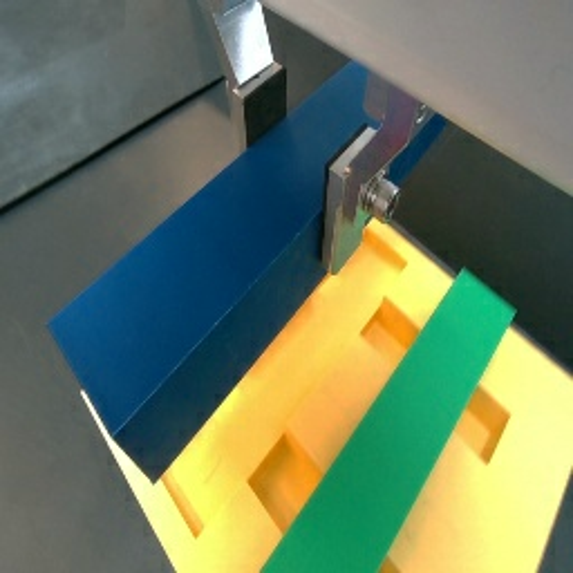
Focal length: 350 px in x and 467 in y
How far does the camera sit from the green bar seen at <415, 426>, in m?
Estimated at 0.182 metres.
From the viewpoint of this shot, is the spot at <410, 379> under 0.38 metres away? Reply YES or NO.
YES.
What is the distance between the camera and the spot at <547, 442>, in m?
0.205 metres or so.
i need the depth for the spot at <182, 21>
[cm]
Depth: 44.2 centimetres.
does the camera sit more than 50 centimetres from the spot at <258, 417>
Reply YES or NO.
NO.
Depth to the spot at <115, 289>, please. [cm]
Close to 10.3 centimetres.
